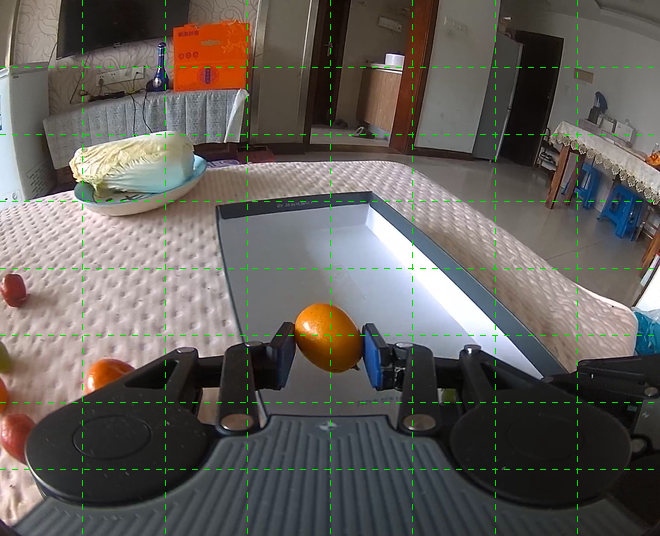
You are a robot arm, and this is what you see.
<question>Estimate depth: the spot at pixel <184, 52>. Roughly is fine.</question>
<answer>1.2 metres.</answer>
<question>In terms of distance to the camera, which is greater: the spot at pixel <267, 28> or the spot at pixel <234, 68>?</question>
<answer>The spot at pixel <267, 28>.</answer>
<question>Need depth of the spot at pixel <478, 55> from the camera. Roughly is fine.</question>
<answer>2.2 metres.</answer>
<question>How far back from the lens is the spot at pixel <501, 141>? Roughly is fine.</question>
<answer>3.0 metres.</answer>
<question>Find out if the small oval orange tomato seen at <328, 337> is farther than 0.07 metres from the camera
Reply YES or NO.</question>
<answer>YES.</answer>
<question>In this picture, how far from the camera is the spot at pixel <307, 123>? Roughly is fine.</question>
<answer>2.1 metres.</answer>
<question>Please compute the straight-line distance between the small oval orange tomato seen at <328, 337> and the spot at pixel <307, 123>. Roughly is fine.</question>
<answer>2.2 metres.</answer>
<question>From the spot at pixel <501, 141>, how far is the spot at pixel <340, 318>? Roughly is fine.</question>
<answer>3.8 metres.</answer>
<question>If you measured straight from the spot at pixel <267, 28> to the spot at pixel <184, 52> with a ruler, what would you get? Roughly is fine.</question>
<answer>0.7 metres.</answer>
